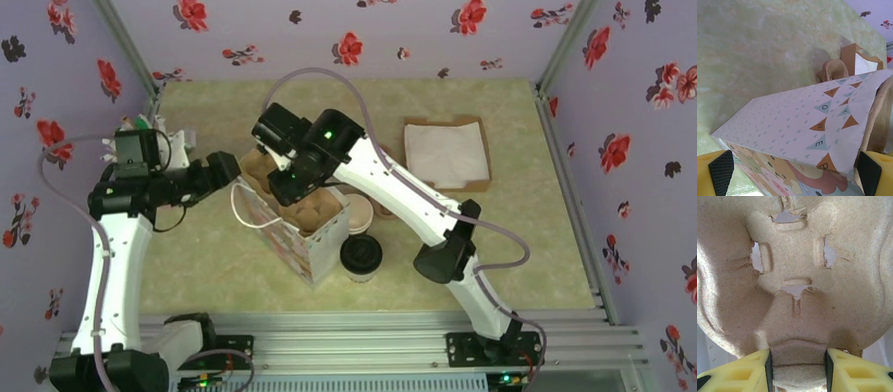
[request] Measure the sideways offset of the patterned paper bag seen at 785,123 from the jaws. Answer in centimetres. Roughly is fine.
[reply] 1 centimetre left, approximately.
[request] what's the forward distance to the patterned paper bag seen at 785,123 from the fingertips along the approach axis
Answer in centimetres. Roughly is fine.
[reply] 7 centimetres from the fingertips.
